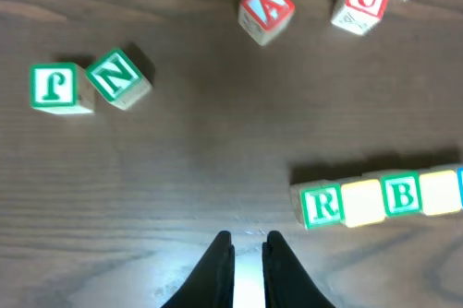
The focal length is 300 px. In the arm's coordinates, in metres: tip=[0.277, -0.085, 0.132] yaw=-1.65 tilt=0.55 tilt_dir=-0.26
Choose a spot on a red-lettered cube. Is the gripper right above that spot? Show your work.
Red-lettered cube: pixel (359, 7)
Where the gripper would land: (224, 200)
Gap right in the image: about 0.098 m
Gap up in the image: about 0.146 m
Image right, in the arm's axes = (cos(yaw), sin(yaw)) = (cos(-1.65), sin(-1.65)) = (-0.079, -0.997)
Image up, in the arm's axes = (-sin(yaw), cos(yaw)) = (0.997, -0.079)
Move = gap right * image right + gap up * image up = 0.098 * (-0.079, -0.997) + 0.146 * (0.997, -0.079) = (0.138, -0.109) m
New position = tip + move = (0.277, -0.085) + (0.138, -0.109) = (0.415, -0.194) m
Distance to move = sqrt(0.138^2 + (-0.109)^2) = 0.176 m
Lined up (within 0.02 m)? 0.176 >= 0.02, so no
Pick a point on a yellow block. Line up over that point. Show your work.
Yellow block: pixel (364, 210)
Where the gripper would land: (224, 200)
Gap right in the image: about 0.100 m
Gap up in the image: about -0.005 m
Image right, in the arm's axes = (cos(yaw), sin(yaw)) = (cos(-1.65), sin(-1.65)) = (-0.079, -0.997)
Image up, in the arm's axes = (-sin(yaw), cos(yaw)) = (0.997, -0.079)
Move = gap right * image right + gap up * image up = 0.100 * (-0.079, -0.997) + (-0.005) * (0.997, -0.079) = (-0.013, -0.099) m
New position = tip + move = (0.277, -0.085) + (-0.013, -0.099) = (0.264, -0.184) m
Distance to move = sqrt((-0.013)^2 + (-0.099)^2) = 0.100 m
Lined up to begin with (within 0.02 m)? 0.100 >= 0.02, so no
